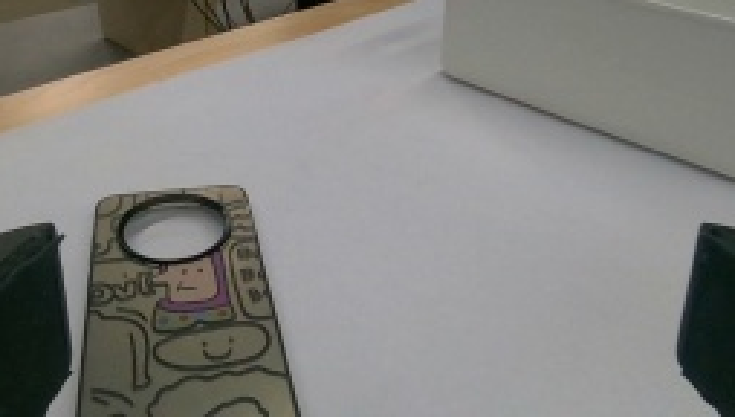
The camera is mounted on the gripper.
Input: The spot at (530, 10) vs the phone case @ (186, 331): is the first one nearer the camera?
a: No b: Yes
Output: a: No
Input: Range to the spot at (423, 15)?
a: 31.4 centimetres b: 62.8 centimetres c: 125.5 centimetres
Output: b: 62.8 centimetres
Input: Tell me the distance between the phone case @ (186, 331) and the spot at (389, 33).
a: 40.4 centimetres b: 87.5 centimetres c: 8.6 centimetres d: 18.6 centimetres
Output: a: 40.4 centimetres
